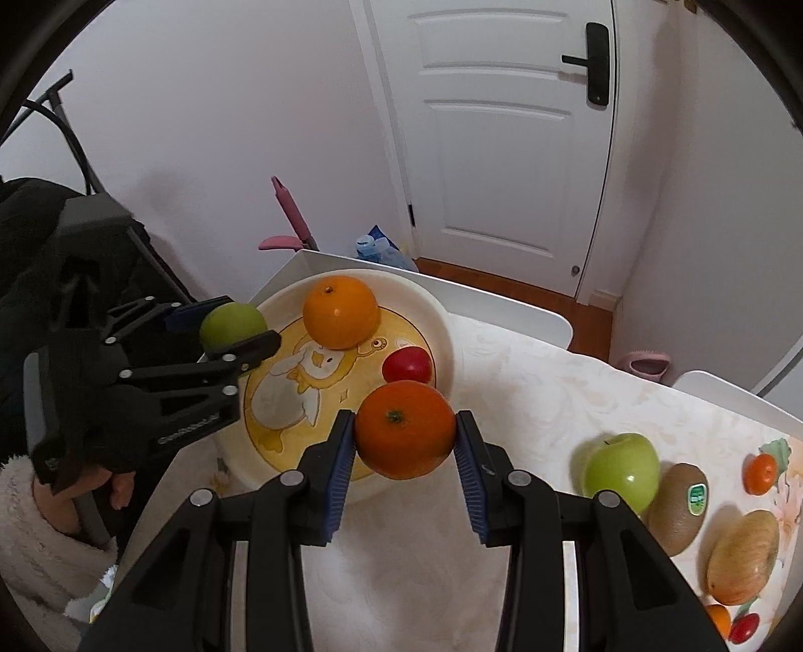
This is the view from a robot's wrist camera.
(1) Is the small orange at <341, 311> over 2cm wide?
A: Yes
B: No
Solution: A
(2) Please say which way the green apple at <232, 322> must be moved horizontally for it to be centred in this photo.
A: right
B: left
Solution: A
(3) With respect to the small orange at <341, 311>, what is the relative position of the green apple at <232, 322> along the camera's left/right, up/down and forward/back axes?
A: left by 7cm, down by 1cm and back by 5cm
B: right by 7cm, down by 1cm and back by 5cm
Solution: A
